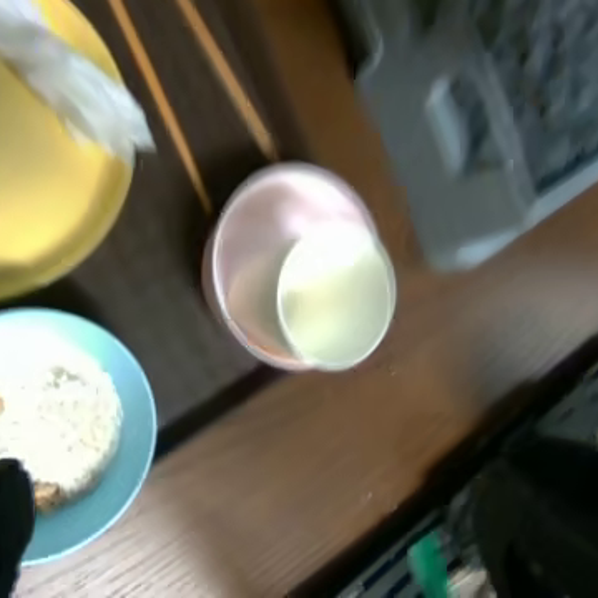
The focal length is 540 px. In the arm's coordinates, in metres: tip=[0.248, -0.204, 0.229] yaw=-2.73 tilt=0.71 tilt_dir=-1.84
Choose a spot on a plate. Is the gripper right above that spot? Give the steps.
Plate: pixel (32, 210)
Going straight down, the gripper lands at: (54, 388)
Error right in the image ≈ -0.014 m
Error up in the image ≈ 0.096 m
Image right, in the arm's axes = (cos(yaw), sin(yaw)) = (cos(-2.73), sin(-2.73)) = (-0.916, -0.400)
Image up, in the arm's axes = (-sin(yaw), cos(yaw)) = (0.400, -0.916)
Move = error right × image right + error up × image up = -0.014 × (-0.916, -0.400) + 0.096 × (0.400, -0.916) = (0.051, -0.082) m
New position = tip + move = (0.248, -0.204) + (0.051, -0.082) = (0.299, -0.286) m
Length of the move = √(0.051² + (-0.082)²) = 0.097 m
Lined up (within 0.02 m)? 0.097 ≥ 0.02, so no
